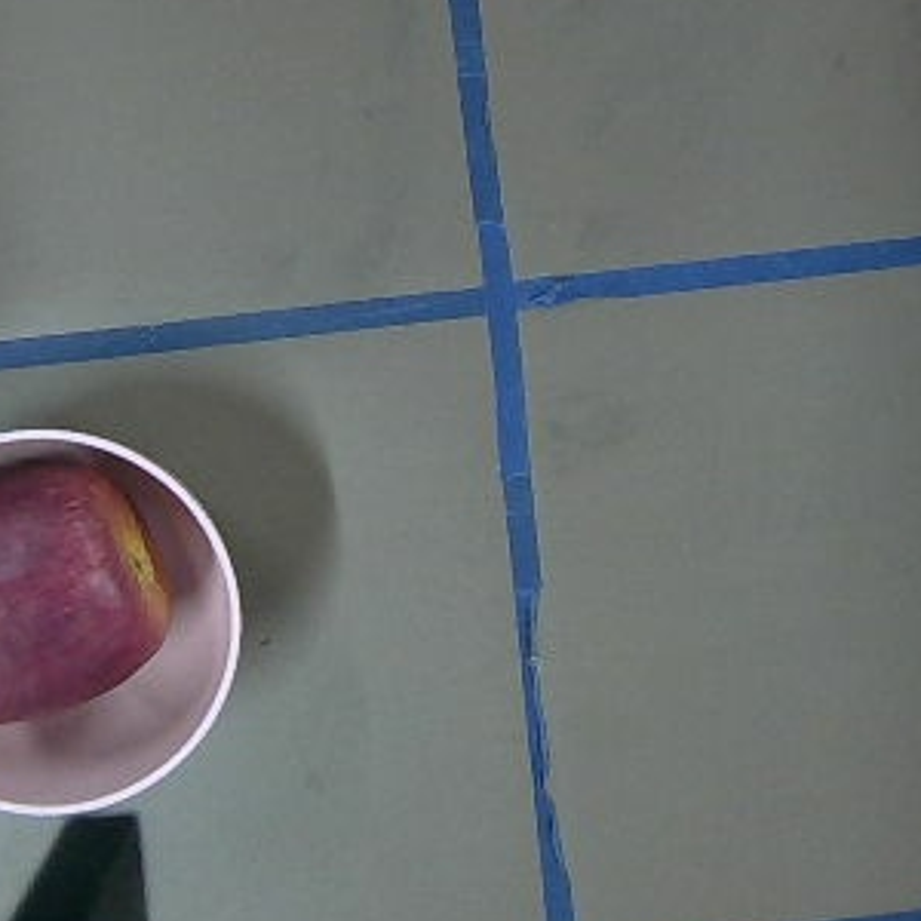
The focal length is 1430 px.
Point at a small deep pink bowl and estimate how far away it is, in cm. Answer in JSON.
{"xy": [105, 750], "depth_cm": 46.7}
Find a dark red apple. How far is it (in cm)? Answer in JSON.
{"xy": [32, 584], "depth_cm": 42.8}
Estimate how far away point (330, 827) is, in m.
0.497
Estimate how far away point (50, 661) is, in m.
0.430
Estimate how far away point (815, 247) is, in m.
0.483
